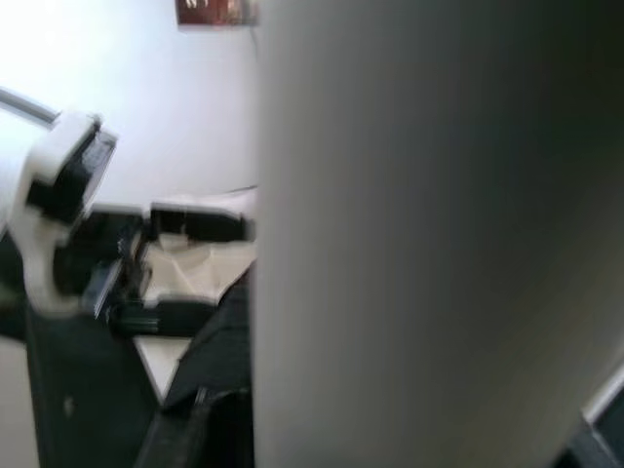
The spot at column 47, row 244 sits 7.1 inches from the camera.
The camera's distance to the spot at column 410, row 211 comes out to 1.9 inches.
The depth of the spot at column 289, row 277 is 2.2 inches.
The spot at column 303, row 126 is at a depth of 1.9 inches.
